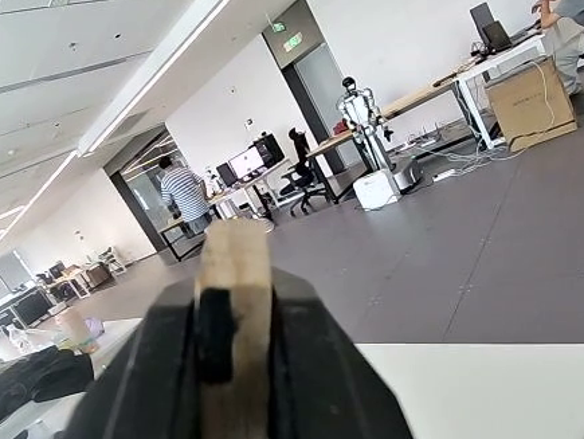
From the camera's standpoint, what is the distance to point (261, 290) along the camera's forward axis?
0.070 meters

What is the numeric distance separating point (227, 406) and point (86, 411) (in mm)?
24

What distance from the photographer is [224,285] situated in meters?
0.069

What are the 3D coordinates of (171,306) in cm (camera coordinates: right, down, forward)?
(-2.3, 1.6, 7.3)

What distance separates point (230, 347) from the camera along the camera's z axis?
7.0cm

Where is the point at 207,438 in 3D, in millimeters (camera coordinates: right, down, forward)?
(-16, 41, 72)

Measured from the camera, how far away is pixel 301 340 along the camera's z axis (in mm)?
67

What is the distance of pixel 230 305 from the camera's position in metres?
0.069

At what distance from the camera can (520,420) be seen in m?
0.386

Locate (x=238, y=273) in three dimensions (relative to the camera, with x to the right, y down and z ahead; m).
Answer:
(-0.010, 0.010, 0.072)

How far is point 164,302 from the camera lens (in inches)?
2.94

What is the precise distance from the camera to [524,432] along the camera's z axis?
1.223 feet

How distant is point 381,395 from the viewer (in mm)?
63
